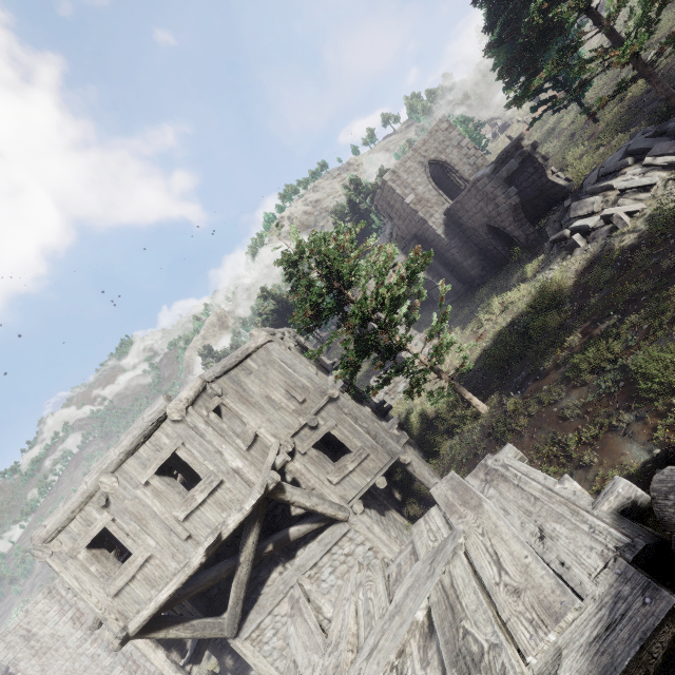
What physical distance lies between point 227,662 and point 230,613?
8656 millimetres

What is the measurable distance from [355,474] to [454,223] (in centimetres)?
1852

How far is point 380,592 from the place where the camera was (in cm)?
391

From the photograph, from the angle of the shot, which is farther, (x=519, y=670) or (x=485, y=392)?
(x=485, y=392)

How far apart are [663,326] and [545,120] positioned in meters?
38.7

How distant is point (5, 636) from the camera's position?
2091 cm

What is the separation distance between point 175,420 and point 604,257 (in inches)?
564

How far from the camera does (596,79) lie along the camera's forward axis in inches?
1054

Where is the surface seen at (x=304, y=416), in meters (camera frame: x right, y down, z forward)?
(-0.99, 2.34, 10.06)

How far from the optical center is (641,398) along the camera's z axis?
732 cm

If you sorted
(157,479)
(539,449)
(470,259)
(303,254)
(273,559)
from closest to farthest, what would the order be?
(157,479) < (539,449) < (273,559) < (303,254) < (470,259)

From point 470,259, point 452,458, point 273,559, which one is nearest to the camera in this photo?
point 273,559

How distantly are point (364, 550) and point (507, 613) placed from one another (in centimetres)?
863

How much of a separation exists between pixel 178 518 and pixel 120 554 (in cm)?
757

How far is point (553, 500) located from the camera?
2869 mm

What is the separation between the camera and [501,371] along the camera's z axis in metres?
13.8

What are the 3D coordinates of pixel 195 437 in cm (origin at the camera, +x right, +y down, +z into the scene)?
(-327, 230, 778)

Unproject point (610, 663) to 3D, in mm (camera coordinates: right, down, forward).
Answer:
(1391, 1665, 1722)

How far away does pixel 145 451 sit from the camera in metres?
7.82

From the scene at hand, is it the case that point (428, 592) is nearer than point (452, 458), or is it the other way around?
point (428, 592)

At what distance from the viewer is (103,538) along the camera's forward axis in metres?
11.3

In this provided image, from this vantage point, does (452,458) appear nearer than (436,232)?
Yes

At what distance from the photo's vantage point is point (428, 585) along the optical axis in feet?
10.4
